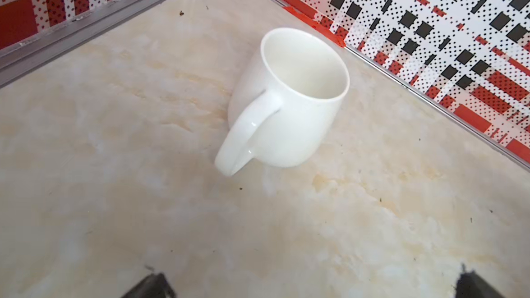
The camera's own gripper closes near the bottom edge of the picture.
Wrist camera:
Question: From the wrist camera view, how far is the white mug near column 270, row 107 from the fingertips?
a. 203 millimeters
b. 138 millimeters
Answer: b

